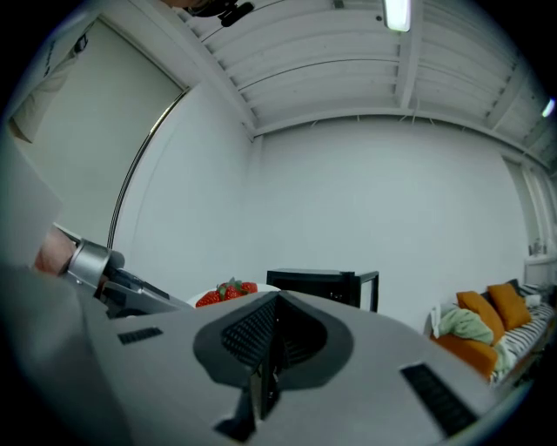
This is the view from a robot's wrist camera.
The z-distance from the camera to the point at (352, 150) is 121 centimetres.
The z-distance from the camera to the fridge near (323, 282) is 53 centimetres.
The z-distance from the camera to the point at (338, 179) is 118 centimetres.
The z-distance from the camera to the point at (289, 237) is 120 centimetres.
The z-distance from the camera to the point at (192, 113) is 77 centimetres.
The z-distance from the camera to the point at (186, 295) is 74 centimetres.
